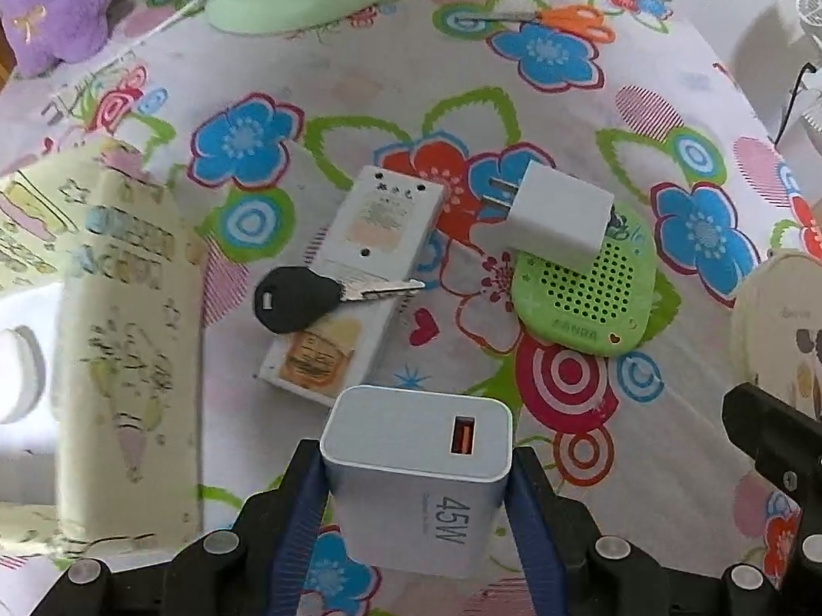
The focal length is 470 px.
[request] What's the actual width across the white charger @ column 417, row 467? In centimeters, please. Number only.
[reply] 4.2
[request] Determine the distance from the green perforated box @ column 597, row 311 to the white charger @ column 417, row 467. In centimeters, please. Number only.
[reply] 14.9
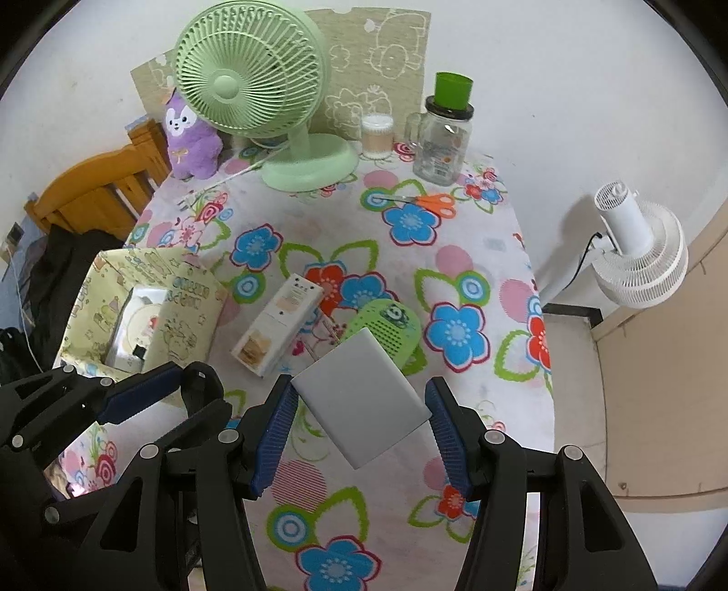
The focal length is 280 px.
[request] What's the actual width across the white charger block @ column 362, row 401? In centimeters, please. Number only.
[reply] 3.8
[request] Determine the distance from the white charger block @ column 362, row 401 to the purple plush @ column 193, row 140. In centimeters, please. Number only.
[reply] 55.4
